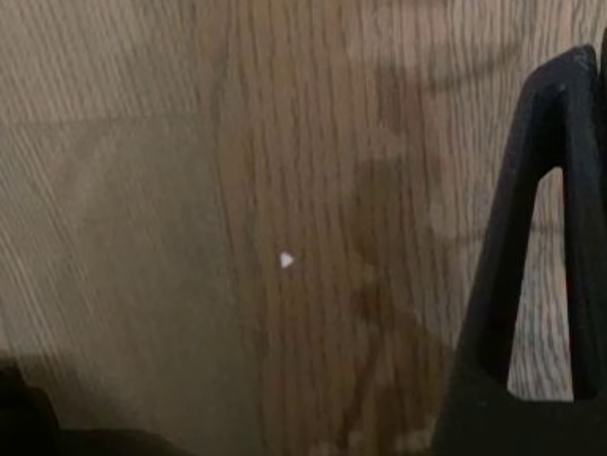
Is the point at (x=293, y=376) out past 40 cm from the camera?
A: Yes B: No
A: Yes
Work out how far the point at (x=5, y=92) is from the camera's viewpoint.
A: 18.8 cm B: 11.1 cm C: 31.8 cm D: 53.9 cm
D: 53.9 cm
Range to the point at (x=154, y=152)?
A: 103.3 cm B: 27.8 cm C: 14.4 cm D: 53.6 cm
D: 53.6 cm
Distance from camera: which is greater, the point at (x=125, y=360) or the point at (x=459, y=100)?
A: the point at (x=125, y=360) B: the point at (x=459, y=100)
A: the point at (x=125, y=360)
Find the depth of the point at (x=97, y=148).
A: 54.2 cm B: 111.5 cm
A: 54.2 cm
How far would I have to move to get from the point at (x=97, y=148) to the point at (x=154, y=152) in a straight line?
A: 11.1 cm B: 2.9 cm C: 5.7 cm
B: 2.9 cm
Let me know the depth of the point at (x=5, y=189).
A: 206.7 cm B: 56.3 cm C: 396.3 cm D: 107.9 cm
B: 56.3 cm
